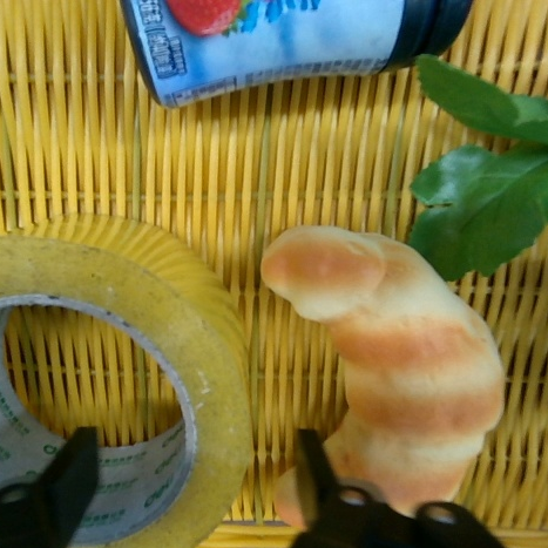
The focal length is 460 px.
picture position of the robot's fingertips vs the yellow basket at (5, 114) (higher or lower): lower
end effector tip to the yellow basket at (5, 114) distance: 5.2 inches
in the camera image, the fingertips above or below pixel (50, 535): above
